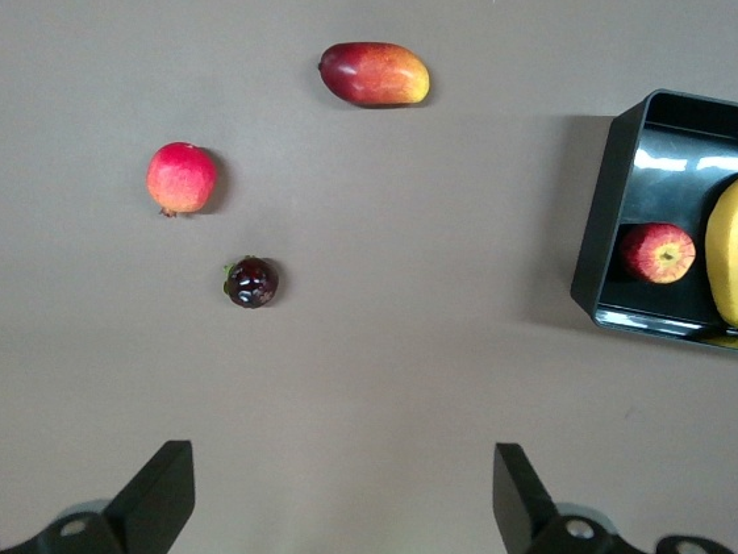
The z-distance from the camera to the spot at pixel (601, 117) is 59 centimeters.
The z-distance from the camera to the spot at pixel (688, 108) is 51 centimeters.
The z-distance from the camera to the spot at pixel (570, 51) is 58 centimeters.
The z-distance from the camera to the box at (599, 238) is 55 centimeters.
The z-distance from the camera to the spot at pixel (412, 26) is 58 centimeters.
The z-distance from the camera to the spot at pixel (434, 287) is 63 centimeters.
